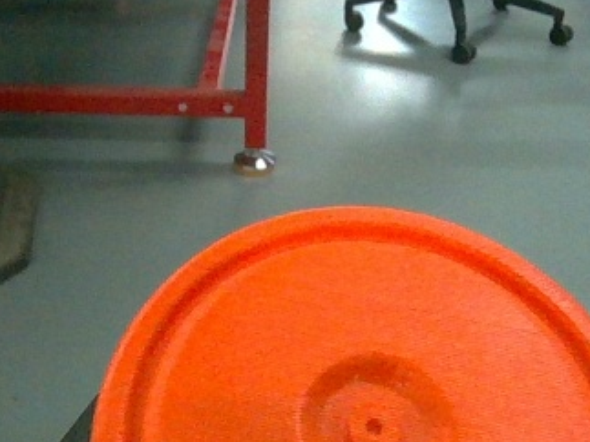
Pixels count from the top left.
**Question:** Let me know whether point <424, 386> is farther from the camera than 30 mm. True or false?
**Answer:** true

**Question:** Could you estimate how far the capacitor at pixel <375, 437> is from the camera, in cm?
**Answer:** 6.4 cm

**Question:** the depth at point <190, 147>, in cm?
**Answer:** 145.7 cm

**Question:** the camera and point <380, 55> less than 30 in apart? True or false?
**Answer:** false

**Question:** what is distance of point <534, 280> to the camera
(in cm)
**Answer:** 7.0 cm

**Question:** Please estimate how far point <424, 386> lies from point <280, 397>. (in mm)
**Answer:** 13 mm

